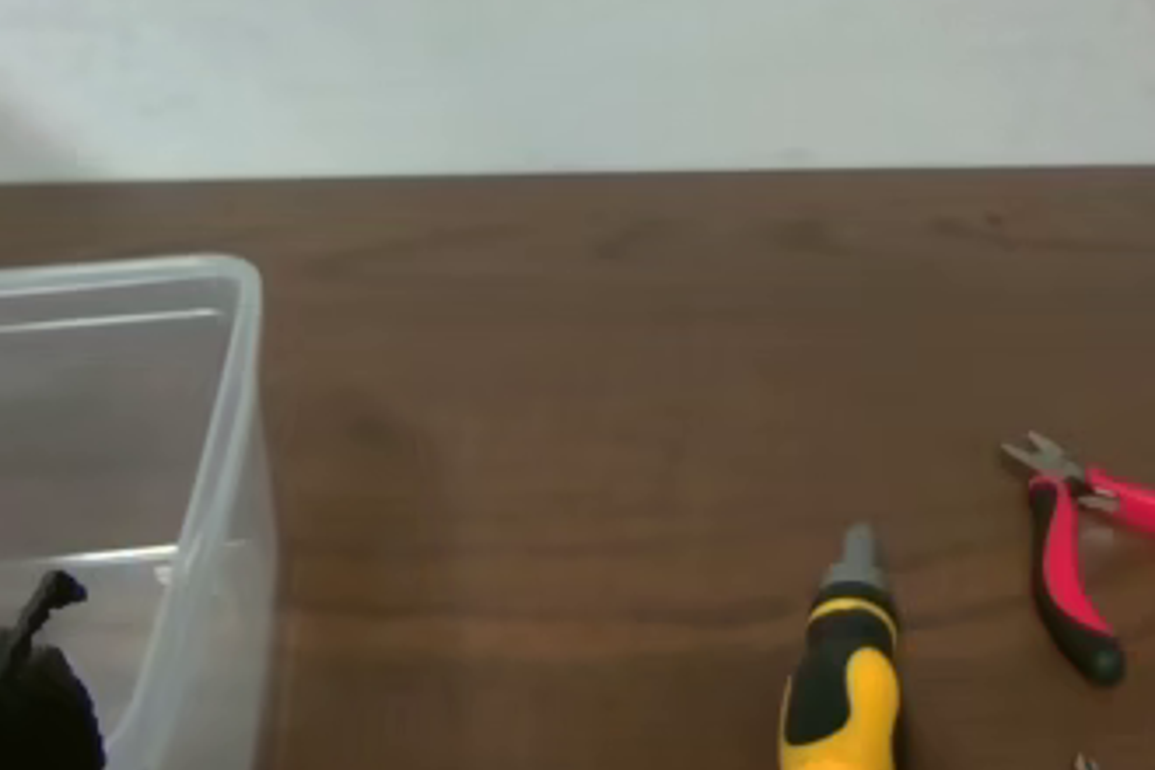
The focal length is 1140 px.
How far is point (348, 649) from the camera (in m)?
0.33
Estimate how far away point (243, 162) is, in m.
0.61
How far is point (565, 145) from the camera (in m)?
0.60
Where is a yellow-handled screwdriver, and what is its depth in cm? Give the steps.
Pixel: (841, 691)
Edge pixels: (785, 686), (897, 686)
Apparent span = 897 - 785 = 112 px
True span ~ 2.7 cm
Distance = focal length * true span / apparent span = 1140 * 2.7 / 112 = 27.5 cm
